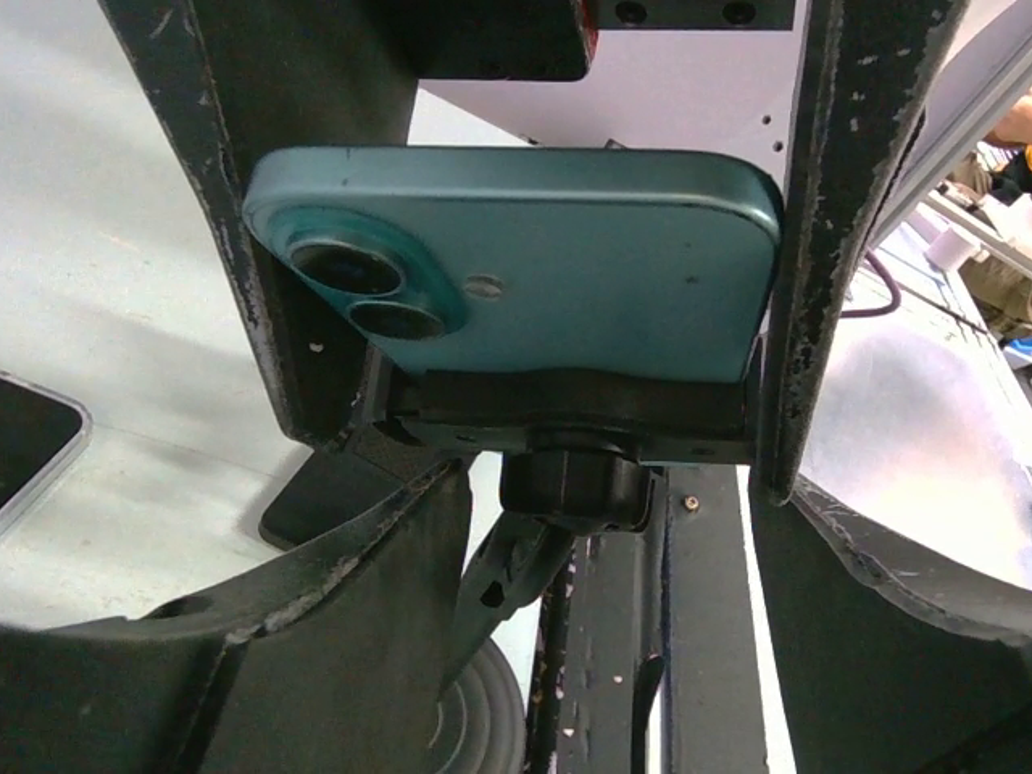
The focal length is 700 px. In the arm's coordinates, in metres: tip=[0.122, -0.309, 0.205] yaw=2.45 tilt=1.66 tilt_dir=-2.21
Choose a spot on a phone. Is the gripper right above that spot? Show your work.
Phone: pixel (507, 258)
Spot straight below the gripper: (379, 749)
Gap right in the picture ≈ -0.041 m (measured parallel to the ground, though from here the point appears right of the landing spot)
Gap up in the picture ≈ -0.017 m (measured parallel to the ground, though from here the point appears above the landing spot)
Picture right, in the arm's axes = (cos(yaw), sin(yaw)) = (cos(2.45), sin(2.45)) = (-0.770, 0.638)
Picture up, in the arm's axes = (-sin(yaw), cos(yaw)) = (-0.638, -0.770)
Move = gap right × picture right + gap up × picture up = -0.041 × (-0.770, 0.638) + (-0.017) × (-0.638, -0.770) = (0.042, -0.013) m
Goal = tip + move = (0.122, -0.309) + (0.042, -0.013) = (0.164, -0.322) m
Distance to move = √(0.042² + (-0.013)²) = 0.044 m
Lined up (within 0.02 m)? 0.044 ≥ 0.02, so no
